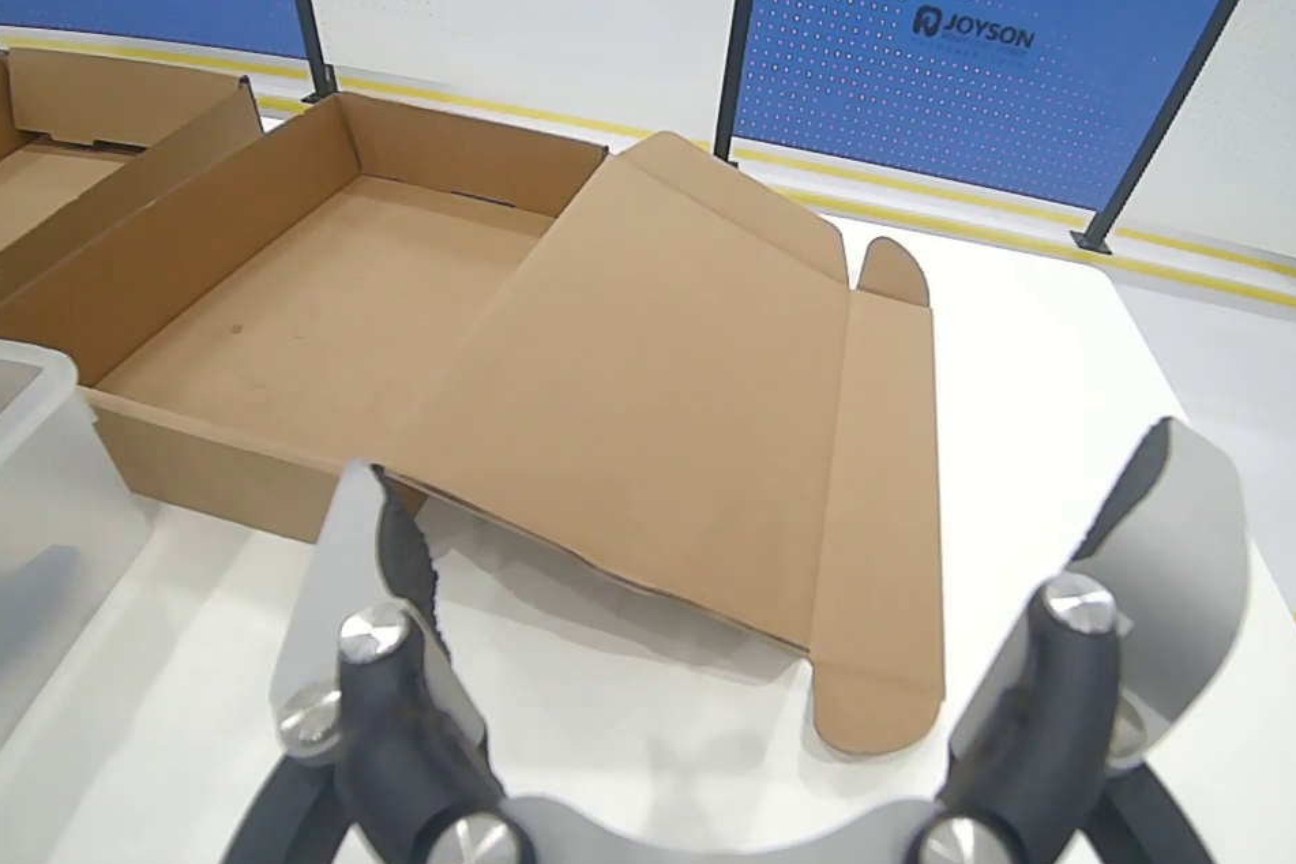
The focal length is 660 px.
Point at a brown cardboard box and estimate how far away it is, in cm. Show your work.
Location: (634, 353)
Opposite edges: (136, 214), (937, 509)
Size in the image = √((937 - 136)² + (509 - 214)²) = 854 px
Real size ≈ 48.4 cm
Distance = focal length · real size / size in the image = 660 · 48.4 / 854 = 37.4 cm
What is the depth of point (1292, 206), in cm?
232.1
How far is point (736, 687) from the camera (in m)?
0.29
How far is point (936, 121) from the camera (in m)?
2.27
